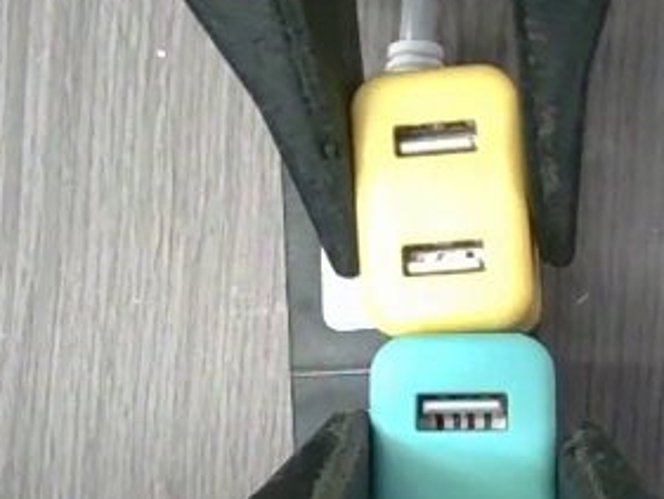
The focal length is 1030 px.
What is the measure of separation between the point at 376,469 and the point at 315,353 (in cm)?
6.3

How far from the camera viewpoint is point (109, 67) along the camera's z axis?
0.25m

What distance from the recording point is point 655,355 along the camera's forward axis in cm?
21.4

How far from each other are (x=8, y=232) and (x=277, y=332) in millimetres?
68

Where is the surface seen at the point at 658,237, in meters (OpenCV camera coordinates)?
(0.071, -0.003, 0.216)

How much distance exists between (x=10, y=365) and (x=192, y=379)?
0.04 meters

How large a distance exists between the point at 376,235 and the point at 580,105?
35mm

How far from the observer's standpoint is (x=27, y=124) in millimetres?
251

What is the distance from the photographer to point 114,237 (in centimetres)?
24.3

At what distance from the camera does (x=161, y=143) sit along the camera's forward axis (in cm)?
24.3

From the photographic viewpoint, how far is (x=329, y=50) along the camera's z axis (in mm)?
146

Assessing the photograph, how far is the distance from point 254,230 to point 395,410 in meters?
0.11

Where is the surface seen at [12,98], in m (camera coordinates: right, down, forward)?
(-0.072, -0.034, 0.252)

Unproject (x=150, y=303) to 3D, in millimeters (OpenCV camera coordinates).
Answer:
(-40, 13, 240)

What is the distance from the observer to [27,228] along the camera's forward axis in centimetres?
24.8

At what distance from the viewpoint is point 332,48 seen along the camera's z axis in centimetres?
14.8

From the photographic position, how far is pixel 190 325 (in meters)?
0.24
